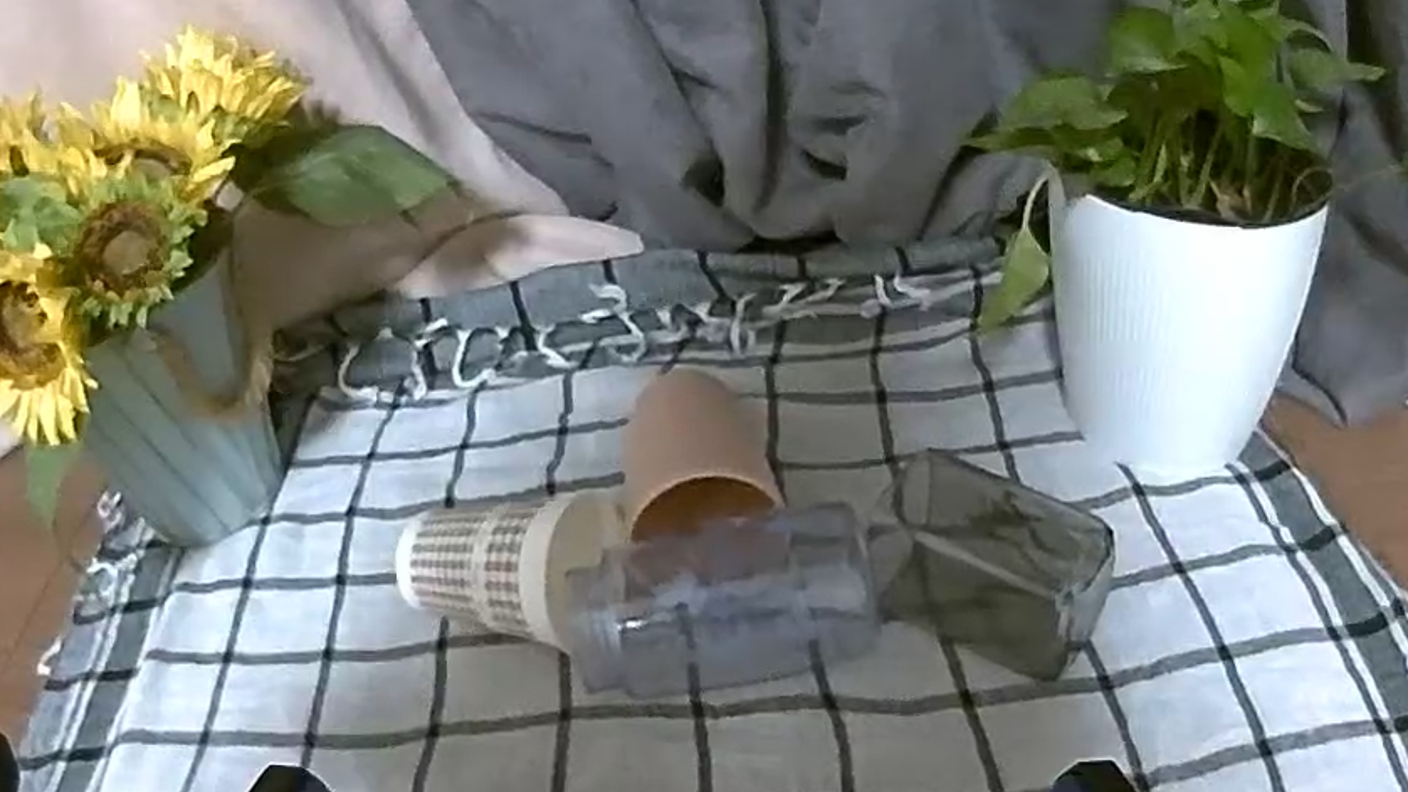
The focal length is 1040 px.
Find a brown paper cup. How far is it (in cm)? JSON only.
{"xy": [694, 446], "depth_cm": 45.9}
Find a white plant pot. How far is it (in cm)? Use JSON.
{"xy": [1171, 318], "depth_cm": 42.5}
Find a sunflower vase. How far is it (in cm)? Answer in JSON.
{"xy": [182, 431], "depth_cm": 51.3}
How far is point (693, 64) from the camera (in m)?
0.551
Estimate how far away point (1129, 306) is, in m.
0.434
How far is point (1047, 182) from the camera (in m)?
0.448
